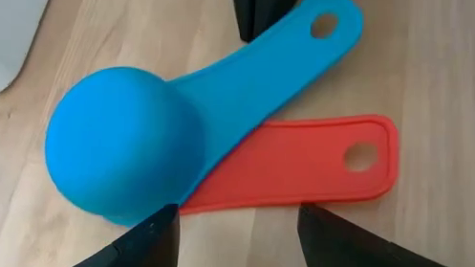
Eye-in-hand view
[INFO] axial distance tip to the light blue measuring cup near (124,141) (m): 0.010
[INFO] gripper lateral delta to the light blue measuring cup near (124,141) (m): 0.041 left
[INFO] EE-frame vertical error the light blue measuring cup near (124,141) (m): 0.027 up
